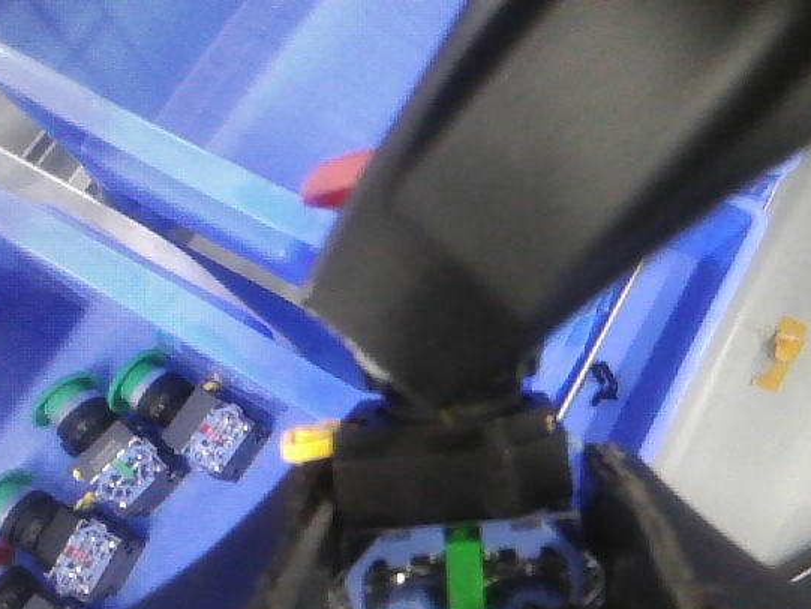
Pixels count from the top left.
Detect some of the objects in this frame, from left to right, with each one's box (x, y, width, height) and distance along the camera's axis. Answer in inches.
1. black motor with green cap: [34, 372, 152, 144]; 14.5 in
2. small black part: [57, 396, 60, 62]; 14.9 in
3. black motor with green cap: [108, 350, 160, 130]; 14.6 in
4. small black part: [136, 372, 59, 56]; 14.9 in
5. yellow plastic part: [280, 420, 60, 45]; 4.3 in
6. red plastic part: [301, 150, 72, 58]; 4.0 in
7. small black part: [333, 398, 240, 133]; 3.9 in
8. small black part: [591, 362, 28, 44]; 37.0 in
9. yellow plastic part: [754, 316, 54, 76]; 45.2 in

